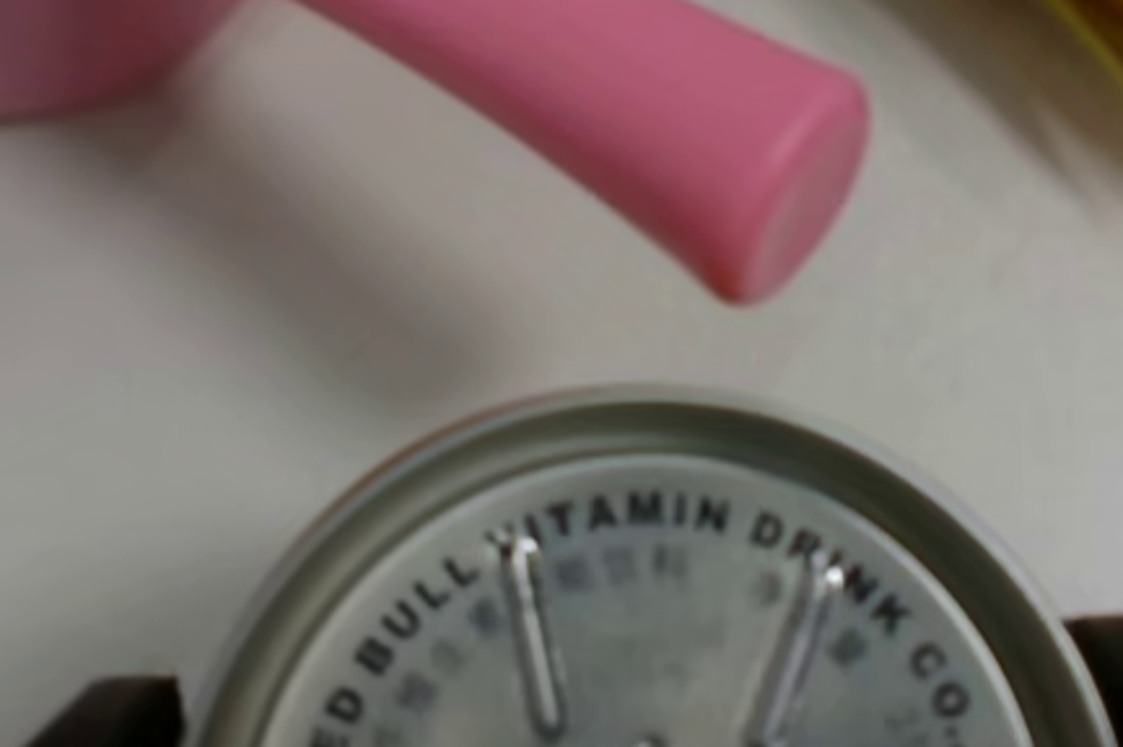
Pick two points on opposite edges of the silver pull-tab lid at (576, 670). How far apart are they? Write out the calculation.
Actual span ~ 5.4 cm
Endpoints: (221, 670), (1085, 670)
Span in the image = 1085 - 221 = 864 px
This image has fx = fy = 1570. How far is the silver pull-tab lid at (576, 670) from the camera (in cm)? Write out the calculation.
Distance from the camera = focal length * actual span / span in the image = 1570 * 5.4 / 864 = 9.8 cm
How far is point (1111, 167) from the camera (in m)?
0.183
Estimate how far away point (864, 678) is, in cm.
10.0
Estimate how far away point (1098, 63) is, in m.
0.186
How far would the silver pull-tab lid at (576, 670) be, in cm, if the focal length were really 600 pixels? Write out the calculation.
Distance from the camera = focal length * actual span / span in the image = 600 * 5.4 / 864 = 3.8 cm
